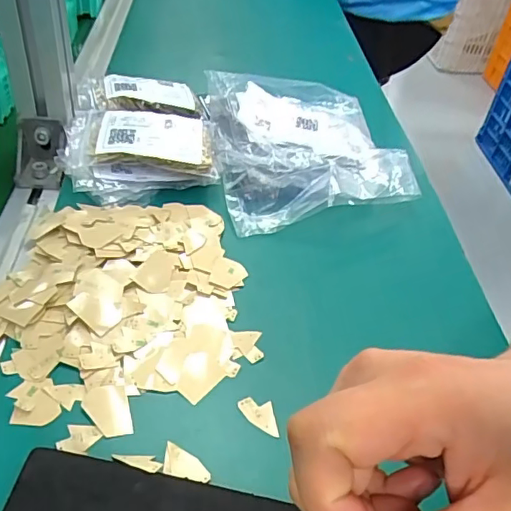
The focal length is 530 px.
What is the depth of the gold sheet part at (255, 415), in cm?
28.3
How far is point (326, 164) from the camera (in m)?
0.438
